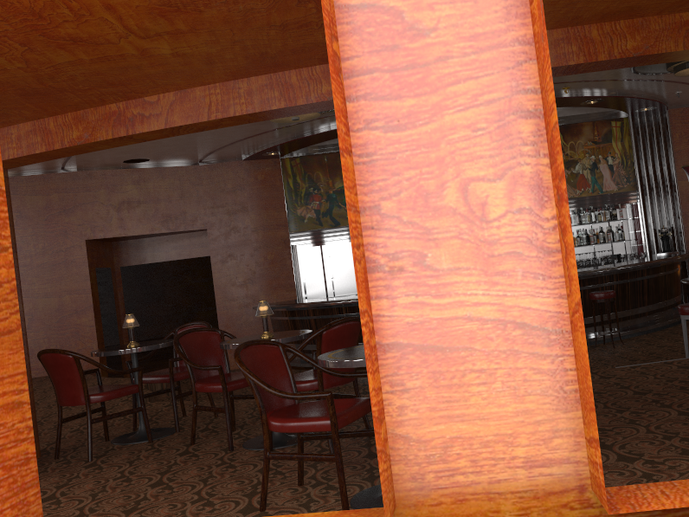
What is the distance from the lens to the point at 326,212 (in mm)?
13574

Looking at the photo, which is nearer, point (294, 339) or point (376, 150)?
point (376, 150)

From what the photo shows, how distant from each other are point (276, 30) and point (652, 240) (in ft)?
37.6

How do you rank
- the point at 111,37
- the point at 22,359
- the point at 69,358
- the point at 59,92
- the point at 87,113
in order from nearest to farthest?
1. the point at 22,359
2. the point at 111,37
3. the point at 59,92
4. the point at 87,113
5. the point at 69,358

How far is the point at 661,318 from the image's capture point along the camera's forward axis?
11690 millimetres

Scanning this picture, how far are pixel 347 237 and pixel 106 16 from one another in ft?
34.5

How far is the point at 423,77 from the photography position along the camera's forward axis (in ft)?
5.42

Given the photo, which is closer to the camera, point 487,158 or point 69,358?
point 487,158

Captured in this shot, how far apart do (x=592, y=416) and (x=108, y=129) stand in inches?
147

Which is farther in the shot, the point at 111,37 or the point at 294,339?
the point at 294,339

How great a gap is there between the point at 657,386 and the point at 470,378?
4.34 m

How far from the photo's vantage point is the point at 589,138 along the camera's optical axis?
44.4ft

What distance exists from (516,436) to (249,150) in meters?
11.4

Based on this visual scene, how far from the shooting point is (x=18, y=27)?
3109 millimetres

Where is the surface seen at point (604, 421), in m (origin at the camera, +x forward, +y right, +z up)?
(4.66, 1.59, -1.00)

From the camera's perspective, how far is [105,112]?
4560mm

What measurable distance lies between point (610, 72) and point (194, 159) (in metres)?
6.80

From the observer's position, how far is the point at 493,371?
1635mm

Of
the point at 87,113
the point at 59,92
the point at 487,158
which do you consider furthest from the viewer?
the point at 87,113

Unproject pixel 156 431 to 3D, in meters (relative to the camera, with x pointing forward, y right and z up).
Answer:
(6.18, -1.49, -1.37)

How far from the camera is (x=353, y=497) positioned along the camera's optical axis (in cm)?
379

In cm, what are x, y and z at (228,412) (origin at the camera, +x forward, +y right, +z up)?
(523, -78, -104)

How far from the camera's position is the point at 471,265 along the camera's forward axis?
64.5 inches
